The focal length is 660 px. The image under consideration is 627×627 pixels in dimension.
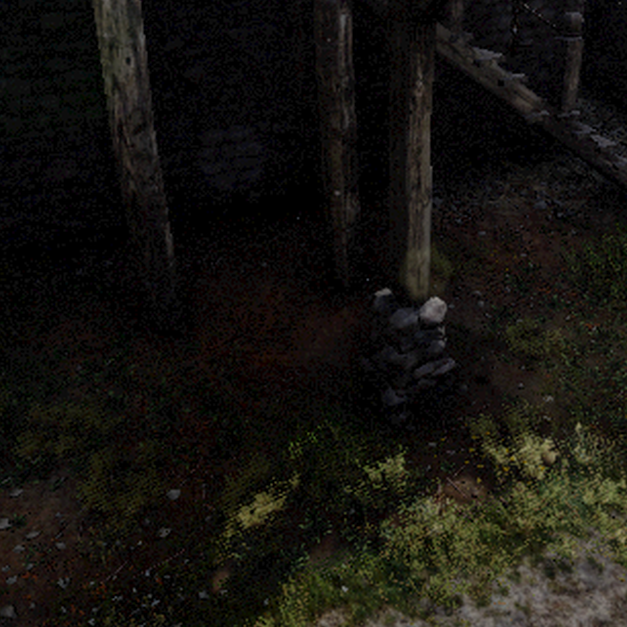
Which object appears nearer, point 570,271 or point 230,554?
point 230,554

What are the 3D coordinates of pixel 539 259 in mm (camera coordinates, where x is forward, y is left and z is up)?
(9390, -3315, 840)

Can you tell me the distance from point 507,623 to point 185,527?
2.68 metres

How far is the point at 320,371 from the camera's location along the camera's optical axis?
7.58 m

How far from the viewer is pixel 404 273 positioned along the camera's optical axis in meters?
6.14

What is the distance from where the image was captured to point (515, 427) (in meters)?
6.66

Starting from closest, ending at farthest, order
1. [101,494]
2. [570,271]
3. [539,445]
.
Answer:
[101,494]
[539,445]
[570,271]

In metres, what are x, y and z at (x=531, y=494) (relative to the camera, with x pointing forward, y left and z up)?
(6.05, -1.96, -1.56)

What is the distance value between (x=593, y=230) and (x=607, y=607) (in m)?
6.39

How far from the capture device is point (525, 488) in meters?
5.93

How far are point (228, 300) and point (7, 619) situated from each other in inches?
171

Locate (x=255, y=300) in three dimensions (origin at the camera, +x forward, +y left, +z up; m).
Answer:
(8.70, 0.75, 0.24)

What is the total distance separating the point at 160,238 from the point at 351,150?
8.15ft

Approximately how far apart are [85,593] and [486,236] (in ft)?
23.0

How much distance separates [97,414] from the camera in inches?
270

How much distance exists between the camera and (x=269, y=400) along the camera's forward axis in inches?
284

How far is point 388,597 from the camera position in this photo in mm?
5260

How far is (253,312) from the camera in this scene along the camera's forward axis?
850 centimetres

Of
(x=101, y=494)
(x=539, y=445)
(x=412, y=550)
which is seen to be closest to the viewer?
(x=412, y=550)

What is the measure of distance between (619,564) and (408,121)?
3874 mm

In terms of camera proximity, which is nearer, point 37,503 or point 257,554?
point 257,554

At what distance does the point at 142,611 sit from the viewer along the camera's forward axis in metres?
5.34

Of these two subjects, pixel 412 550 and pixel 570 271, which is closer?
pixel 412 550
